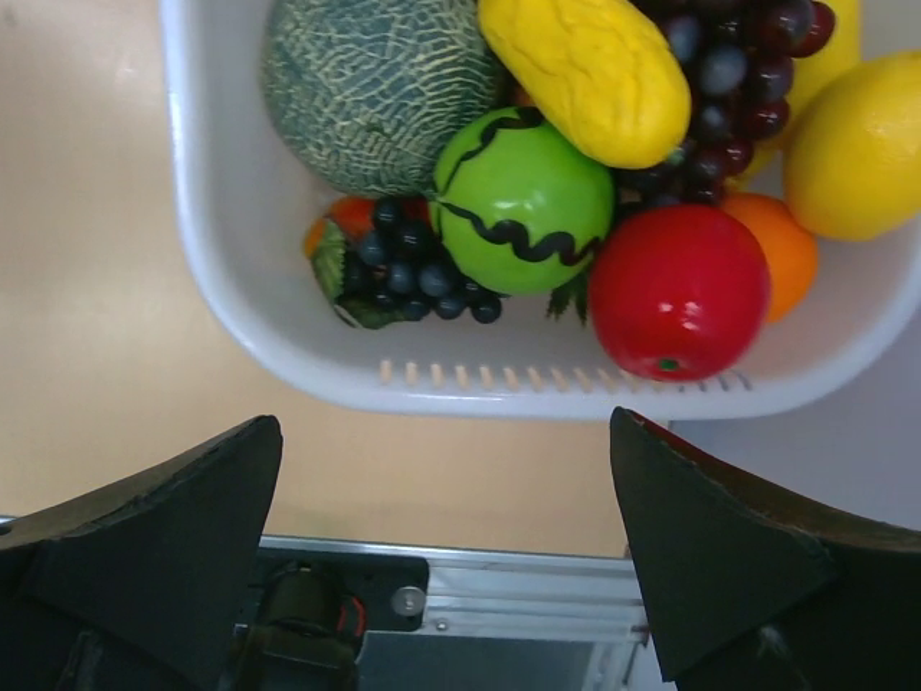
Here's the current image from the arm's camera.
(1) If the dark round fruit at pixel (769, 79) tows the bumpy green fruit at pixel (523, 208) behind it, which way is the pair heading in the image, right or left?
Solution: right
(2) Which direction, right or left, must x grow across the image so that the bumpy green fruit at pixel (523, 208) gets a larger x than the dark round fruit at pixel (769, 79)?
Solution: left
